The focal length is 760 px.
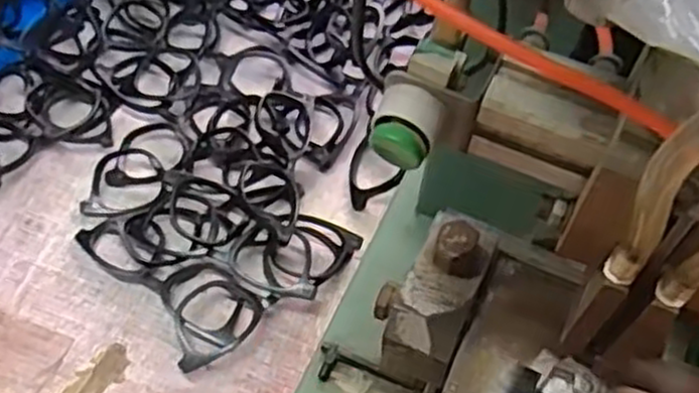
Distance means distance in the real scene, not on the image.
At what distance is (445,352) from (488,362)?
1.8cm

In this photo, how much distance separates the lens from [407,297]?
0.32m

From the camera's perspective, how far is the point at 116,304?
1.699 ft

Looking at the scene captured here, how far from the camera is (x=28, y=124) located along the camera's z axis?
0.58 metres

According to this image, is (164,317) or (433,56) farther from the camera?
(164,317)

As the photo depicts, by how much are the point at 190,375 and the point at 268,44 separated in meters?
0.29

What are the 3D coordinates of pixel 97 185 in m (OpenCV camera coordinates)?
(-0.186, -0.008, 0.558)

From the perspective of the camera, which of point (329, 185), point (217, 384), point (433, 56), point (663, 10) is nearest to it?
point (663, 10)

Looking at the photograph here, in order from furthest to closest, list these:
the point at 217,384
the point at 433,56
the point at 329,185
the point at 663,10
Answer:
the point at 329,185 → the point at 217,384 → the point at 433,56 → the point at 663,10

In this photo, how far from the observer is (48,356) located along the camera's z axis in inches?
19.44

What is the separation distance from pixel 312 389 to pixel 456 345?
15.7 cm

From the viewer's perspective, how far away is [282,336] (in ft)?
1.68

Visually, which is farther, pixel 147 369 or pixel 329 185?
pixel 329 185

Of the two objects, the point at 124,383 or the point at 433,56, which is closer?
the point at 433,56

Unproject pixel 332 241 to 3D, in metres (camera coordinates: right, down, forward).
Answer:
(-0.012, 0.032, 0.545)

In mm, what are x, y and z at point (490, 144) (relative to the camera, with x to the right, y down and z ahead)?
(45, -17, 241)

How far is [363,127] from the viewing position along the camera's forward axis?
59.7cm

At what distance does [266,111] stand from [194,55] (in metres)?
0.09

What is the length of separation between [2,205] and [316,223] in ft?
0.77

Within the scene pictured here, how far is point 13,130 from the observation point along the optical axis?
0.58 meters

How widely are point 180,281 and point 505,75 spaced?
1.125 ft

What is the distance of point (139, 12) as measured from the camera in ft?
2.14

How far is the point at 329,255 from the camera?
0.53m
